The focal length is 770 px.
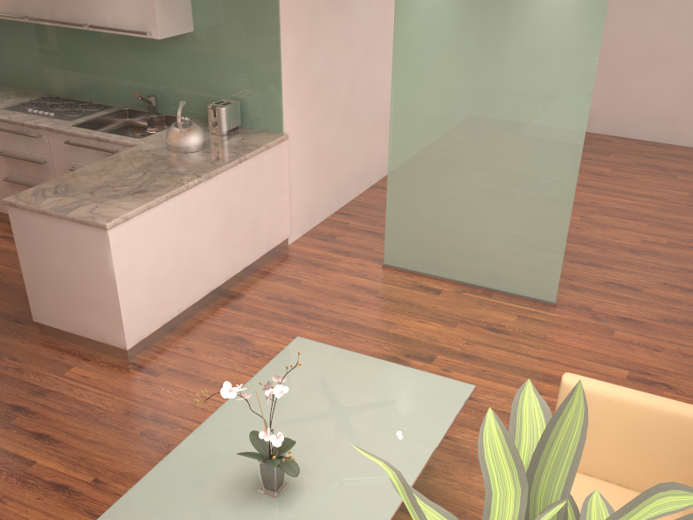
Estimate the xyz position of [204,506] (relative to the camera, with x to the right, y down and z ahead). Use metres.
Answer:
(-0.52, 0.90, 2.74)

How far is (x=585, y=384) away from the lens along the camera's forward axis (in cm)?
308

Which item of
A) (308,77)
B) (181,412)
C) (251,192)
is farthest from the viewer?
(308,77)

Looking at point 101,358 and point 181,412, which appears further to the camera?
point 101,358

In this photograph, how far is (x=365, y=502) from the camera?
9.08 ft

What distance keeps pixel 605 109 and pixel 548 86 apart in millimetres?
4633

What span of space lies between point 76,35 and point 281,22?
1862 mm

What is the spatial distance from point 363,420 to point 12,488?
5.77 feet

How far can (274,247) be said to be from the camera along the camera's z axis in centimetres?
598

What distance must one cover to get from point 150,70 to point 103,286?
7.54ft

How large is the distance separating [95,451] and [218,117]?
268 centimetres

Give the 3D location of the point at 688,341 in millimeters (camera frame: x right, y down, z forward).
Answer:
(2223, 526, 4938)

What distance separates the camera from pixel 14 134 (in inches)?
238

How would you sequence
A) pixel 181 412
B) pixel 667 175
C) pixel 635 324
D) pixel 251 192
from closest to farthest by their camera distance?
pixel 181 412
pixel 635 324
pixel 251 192
pixel 667 175

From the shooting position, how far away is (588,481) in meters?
3.10

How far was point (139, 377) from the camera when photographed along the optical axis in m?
4.48

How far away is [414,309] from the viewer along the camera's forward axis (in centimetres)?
527

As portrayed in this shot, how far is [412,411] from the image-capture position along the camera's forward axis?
328 cm

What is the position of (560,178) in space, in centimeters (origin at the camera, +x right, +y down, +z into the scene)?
(137, -51, 500)

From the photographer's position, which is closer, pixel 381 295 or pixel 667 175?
pixel 381 295

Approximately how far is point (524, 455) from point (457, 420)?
127 inches

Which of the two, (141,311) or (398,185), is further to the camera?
(398,185)

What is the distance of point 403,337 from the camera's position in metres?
4.93
